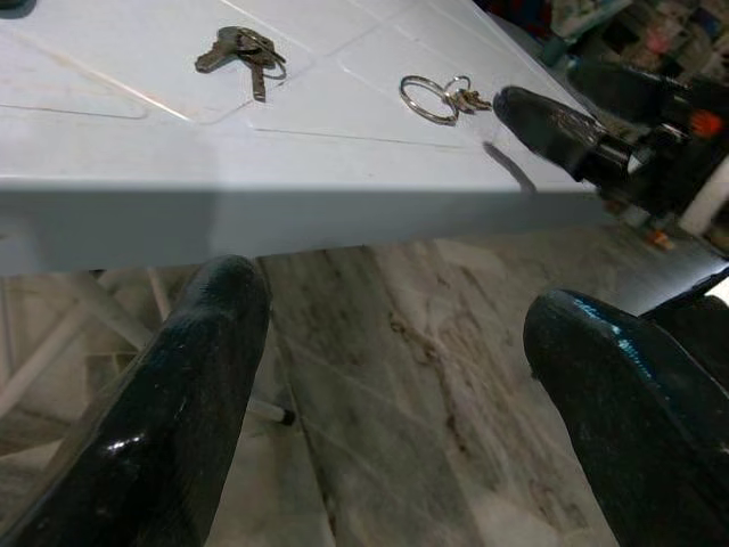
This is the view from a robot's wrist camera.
The spot at pixel (357, 152) is how far from the camera?

22.2cm

How far is the spot at pixel (432, 373) from me, looking through this camera?

114.1cm

distance the spot at pixel (432, 373) and the spot at pixel (676, 195)

97.5cm

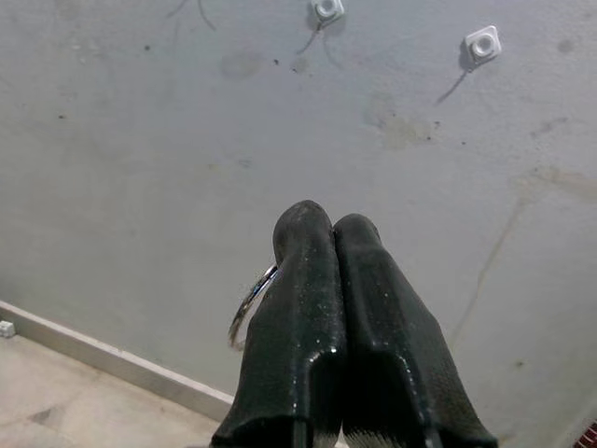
The spot at pixel (524, 234) is how far from the camera?

63.6cm

How far is the spot at pixel (106, 136) from me, looking through this camera?

80.0cm

distance the spot at pixel (106, 136) and the spot at pixel (382, 14)

59.7cm

